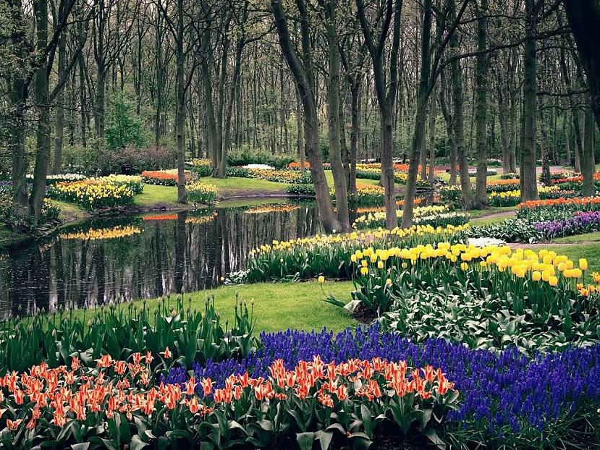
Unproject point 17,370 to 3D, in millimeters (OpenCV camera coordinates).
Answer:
(-2238, 1148, 4538)

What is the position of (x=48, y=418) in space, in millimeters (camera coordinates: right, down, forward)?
(-1667, 1285, 3808)

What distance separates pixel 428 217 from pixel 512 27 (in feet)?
18.0

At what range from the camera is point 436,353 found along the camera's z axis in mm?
4563

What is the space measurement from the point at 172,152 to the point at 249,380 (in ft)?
124

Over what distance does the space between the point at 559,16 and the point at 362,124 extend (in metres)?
40.6

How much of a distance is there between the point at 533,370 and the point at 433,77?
9.71 metres

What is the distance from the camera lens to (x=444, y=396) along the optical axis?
3866mm

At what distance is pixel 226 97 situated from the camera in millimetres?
59058

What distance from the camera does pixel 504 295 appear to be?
6.07 m

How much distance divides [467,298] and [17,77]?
14743mm

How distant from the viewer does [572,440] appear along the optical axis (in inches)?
147

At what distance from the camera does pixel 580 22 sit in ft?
14.2

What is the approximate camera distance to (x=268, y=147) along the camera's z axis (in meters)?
74.2

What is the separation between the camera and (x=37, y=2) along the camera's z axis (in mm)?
18151

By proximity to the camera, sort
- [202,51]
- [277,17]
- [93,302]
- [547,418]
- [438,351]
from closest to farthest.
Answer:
[547,418], [438,351], [93,302], [277,17], [202,51]

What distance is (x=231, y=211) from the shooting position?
25951mm

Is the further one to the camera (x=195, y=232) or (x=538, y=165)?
(x=538, y=165)

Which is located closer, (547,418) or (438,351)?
(547,418)

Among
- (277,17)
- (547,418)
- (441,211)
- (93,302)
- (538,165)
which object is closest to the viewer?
(547,418)

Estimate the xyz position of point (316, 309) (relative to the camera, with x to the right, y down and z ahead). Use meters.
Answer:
(0.22, 1.11, 7.59)

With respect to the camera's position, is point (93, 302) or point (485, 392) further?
point (93, 302)

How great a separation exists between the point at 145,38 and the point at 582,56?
5542cm
